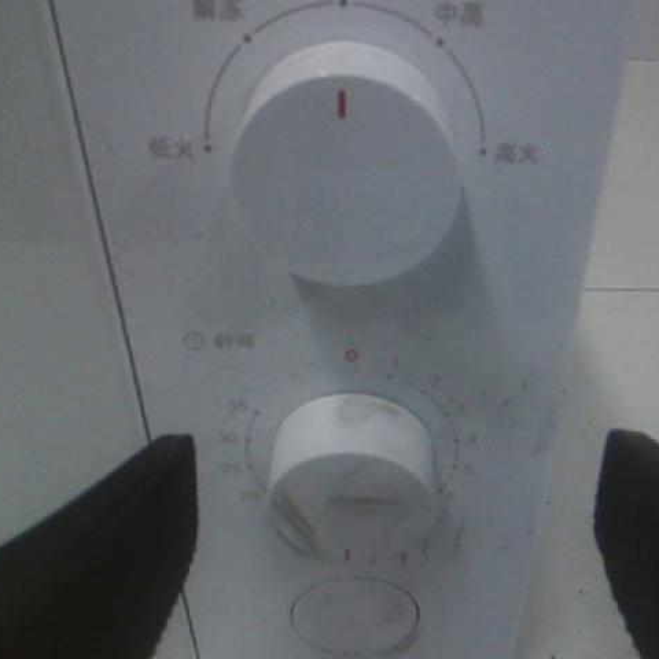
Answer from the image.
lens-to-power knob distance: 10.7 centimeters.
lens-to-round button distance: 19.5 centimeters.
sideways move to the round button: Left 1.0 centimeters.
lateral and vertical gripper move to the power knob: Left 0.8 centimeters, up 5.4 centimeters.
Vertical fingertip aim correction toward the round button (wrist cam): Down.
